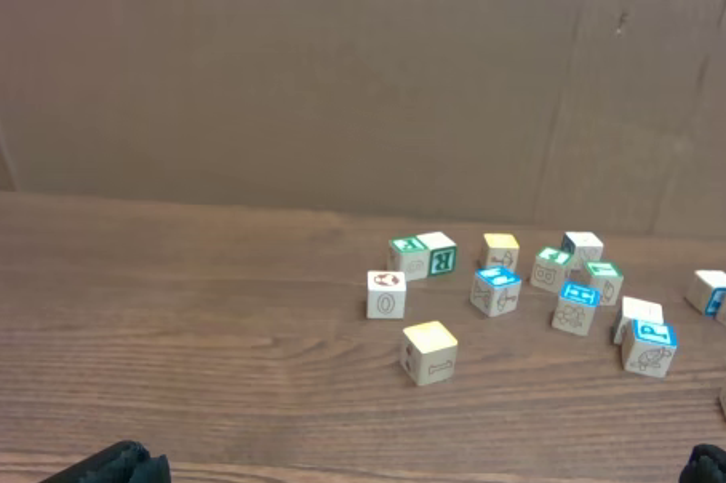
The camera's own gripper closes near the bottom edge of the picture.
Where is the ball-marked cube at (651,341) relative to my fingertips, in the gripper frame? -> right by 0.178 m, down by 0.127 m and forward by 0.250 m
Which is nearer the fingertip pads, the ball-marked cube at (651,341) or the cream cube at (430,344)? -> cream cube
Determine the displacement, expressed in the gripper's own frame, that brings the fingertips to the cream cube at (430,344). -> right by 0.017 m, down by 0.116 m and forward by 0.228 m
